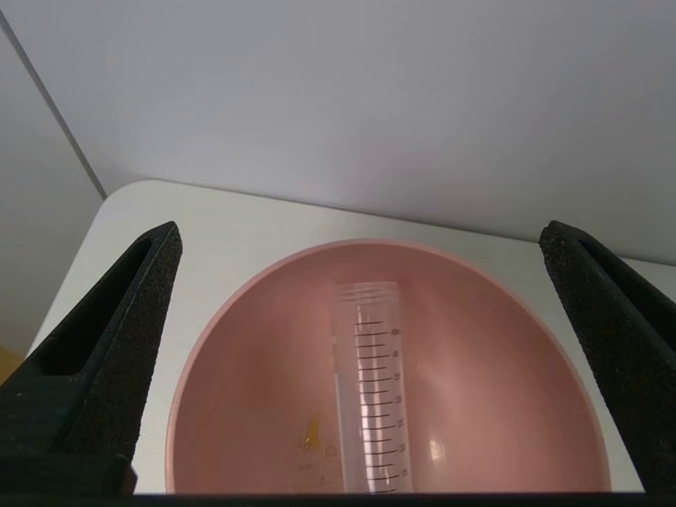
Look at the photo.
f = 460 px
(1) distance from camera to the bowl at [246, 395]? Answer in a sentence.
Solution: I'd say 0.199 m.
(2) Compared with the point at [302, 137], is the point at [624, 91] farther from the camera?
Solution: no
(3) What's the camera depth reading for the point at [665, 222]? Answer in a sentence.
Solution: It's roughly 0.260 m from the lens.
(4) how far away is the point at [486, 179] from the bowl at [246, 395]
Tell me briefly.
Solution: Approximately 0.166 m.
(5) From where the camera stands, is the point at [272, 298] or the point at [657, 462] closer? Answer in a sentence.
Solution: That would be the point at [657, 462].
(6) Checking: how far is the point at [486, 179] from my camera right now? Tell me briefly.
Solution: 0.249 m or so.
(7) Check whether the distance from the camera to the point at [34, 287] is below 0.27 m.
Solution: no
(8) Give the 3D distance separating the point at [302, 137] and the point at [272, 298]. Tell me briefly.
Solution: 0.092 m or so.
